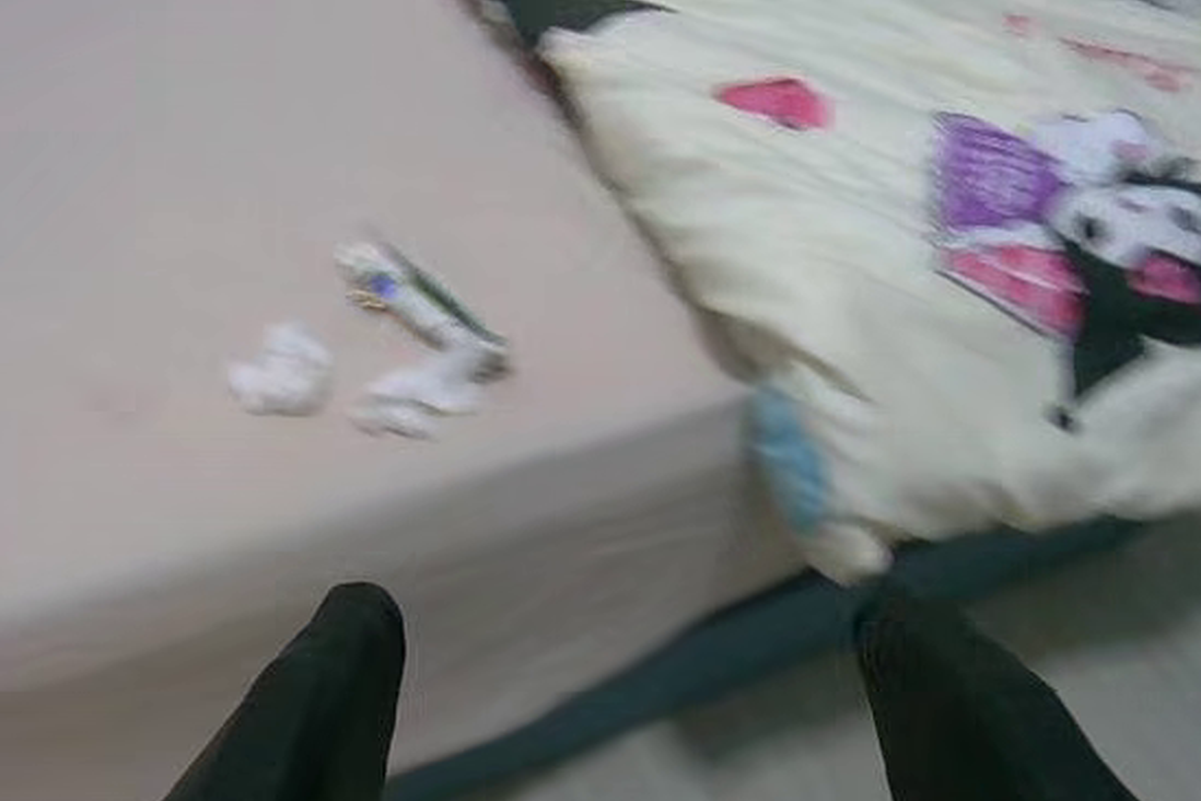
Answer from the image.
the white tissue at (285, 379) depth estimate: 21.2 inches
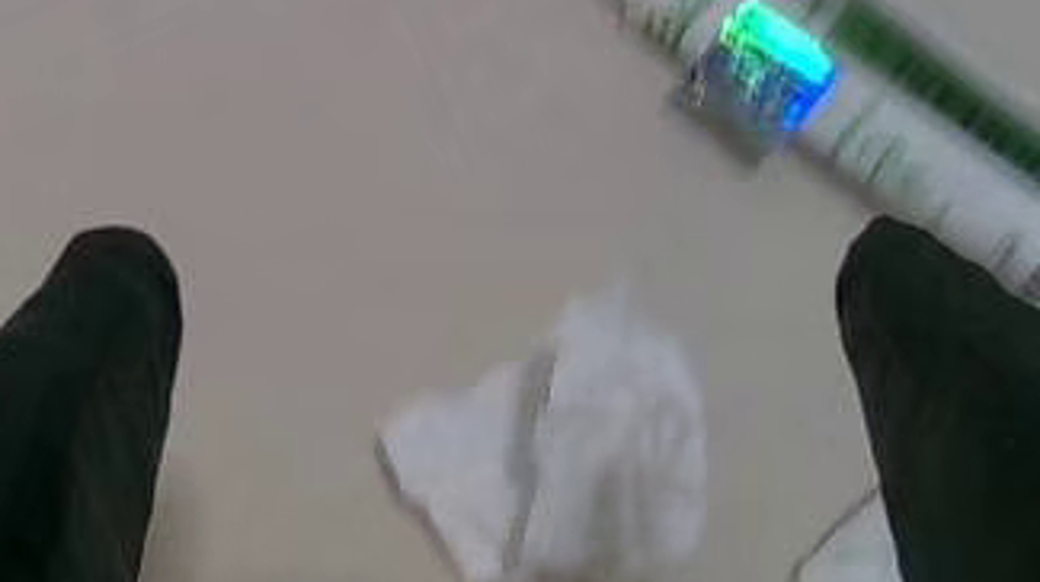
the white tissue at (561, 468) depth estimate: 8.7 inches
